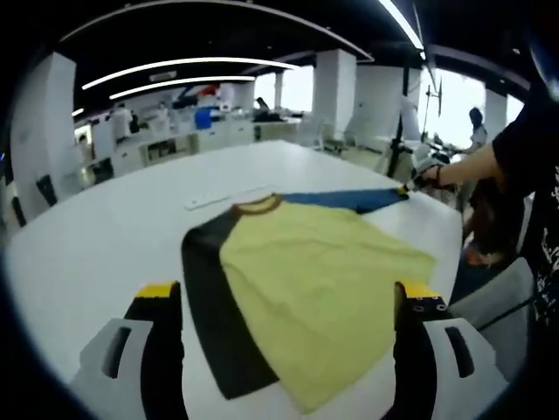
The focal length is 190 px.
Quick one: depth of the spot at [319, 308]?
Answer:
23.8 cm
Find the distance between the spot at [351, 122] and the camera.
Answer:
382.1 cm
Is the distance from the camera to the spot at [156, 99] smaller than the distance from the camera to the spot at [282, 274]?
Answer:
nope
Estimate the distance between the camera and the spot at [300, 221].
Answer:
42.5 cm
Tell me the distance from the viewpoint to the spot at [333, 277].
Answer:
28.7 cm
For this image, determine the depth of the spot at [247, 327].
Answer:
20.8 cm
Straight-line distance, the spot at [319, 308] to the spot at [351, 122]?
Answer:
441.3 cm
